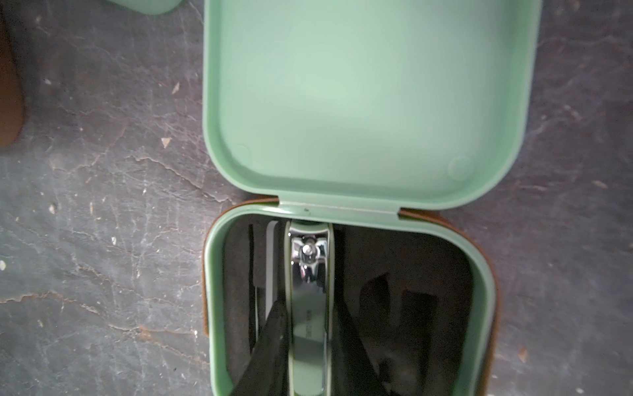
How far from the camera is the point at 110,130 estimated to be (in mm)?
117

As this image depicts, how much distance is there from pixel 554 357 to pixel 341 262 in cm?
9.4

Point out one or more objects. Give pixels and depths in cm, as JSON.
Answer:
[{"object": "nail clipper", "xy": [308, 253], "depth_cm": 8.3}, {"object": "black insert", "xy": [410, 267], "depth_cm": 9.0}, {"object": "open mint case", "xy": [212, 301], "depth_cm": 10.3}, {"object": "lid", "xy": [370, 102], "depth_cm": 8.7}, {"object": "tabletop", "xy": [102, 205], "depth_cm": 12.7}]

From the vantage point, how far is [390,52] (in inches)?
3.27

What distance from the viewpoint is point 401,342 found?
9.6 centimetres

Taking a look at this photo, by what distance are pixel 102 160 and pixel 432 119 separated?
166mm

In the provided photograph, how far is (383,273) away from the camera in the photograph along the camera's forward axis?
0.303ft

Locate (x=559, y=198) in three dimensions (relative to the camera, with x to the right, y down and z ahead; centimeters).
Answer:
(9.2, 0.2, 8.2)

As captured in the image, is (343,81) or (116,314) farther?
(116,314)

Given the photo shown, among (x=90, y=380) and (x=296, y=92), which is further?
(x=90, y=380)

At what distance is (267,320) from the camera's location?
7.5cm

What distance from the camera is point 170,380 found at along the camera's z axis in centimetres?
13.8

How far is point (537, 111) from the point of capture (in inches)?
3.08

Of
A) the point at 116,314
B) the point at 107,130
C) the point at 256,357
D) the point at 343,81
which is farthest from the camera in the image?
the point at 116,314

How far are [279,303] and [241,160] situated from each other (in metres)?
0.06

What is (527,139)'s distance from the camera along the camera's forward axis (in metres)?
0.08

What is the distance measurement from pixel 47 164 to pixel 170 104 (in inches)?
3.69

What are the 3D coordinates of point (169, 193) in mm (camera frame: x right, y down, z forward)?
(-74, 0, 116)
